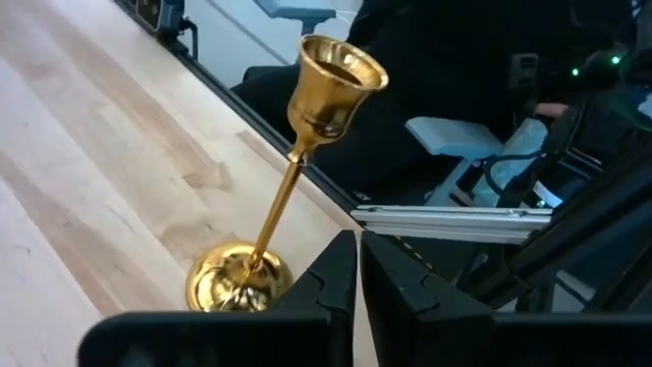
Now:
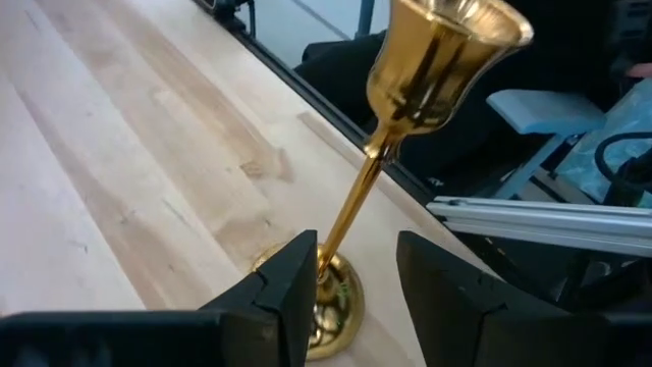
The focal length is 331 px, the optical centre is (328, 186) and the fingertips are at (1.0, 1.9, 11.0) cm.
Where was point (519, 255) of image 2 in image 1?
[424, 250]
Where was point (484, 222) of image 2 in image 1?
[396, 225]
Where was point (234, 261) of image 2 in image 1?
[177, 260]
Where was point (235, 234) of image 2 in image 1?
[178, 237]
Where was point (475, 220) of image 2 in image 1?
[388, 223]
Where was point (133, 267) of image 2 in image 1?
[78, 266]
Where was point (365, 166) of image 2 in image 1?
[289, 170]
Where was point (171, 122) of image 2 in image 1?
[114, 135]
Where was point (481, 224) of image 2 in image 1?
[394, 227]
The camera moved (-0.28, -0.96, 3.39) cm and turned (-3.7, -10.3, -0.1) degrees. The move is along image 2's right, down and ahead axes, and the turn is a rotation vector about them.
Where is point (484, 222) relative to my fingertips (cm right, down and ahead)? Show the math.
Same point in image 1: (396, 225)
Lens distortion: small
With the camera's turn undone = (396, 225) rotated by (3.7, 10.3, 0.1) degrees = (460, 205)
Parallax in x = 460 - 484 = -24 px
Pixels from centre = 460 - 328 = 132 px
Depth = (focal length * move right - pixels from centre * move ahead) / parallax = (331 * (-0.28) - 132 * 3.39) / (-24) = (-92.68 - 447.48) / (-24) = -540.16 / (-24) = 22.5 cm
Right of the camera = (x - centre x) * depth / focal length = (484 - 328) * 22.5 / 331 = 10.6 cm
Down from the camera = (y - centre y) * depth / focal length = (222 - 186) * 22.5 / 331 = 2.4 cm
Offset = (right, down, depth) - fingertips = (10.6, 2.4, 22.5) - (1.0, 1.9, 11.0) = (9.6, 0.5, 11.5) cm
Between the fingers? no
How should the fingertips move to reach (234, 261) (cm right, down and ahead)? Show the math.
Same point in image 1: (177, 260)
Lens distortion: small
With the camera's turn undone = (177, 260) rotated by (3.7, 10.3, 0.1) degrees = (245, 234)
Parallax in y = 234 - 261 = -27 px
Pixels from centre = 234 - 186 = 48 px
Depth = (focal length * move down - pixels from centre * move ahead) / parallax = (331 * (-0.96) - 48 * 3.39) / (-27) = (-317.76 - 162.72) / (-27) = -480.48 / (-27) = 17.8 cm
Right of the camera = (x - centre x) * depth / focal length = (234 - 328) * 17.8 / 331 = -5.1 cm
Down from the camera = (y - centre y) * depth / focal length = (261 - 186) * 17.8 / 331 = 4.0 cm
Offset = (right, down, depth) - fingertips = (-5.1, 4.0, 17.8) - (1.0, 1.9, 11.0) = (-6.1, 2.1, 6.8) cm
Between the fingers? no
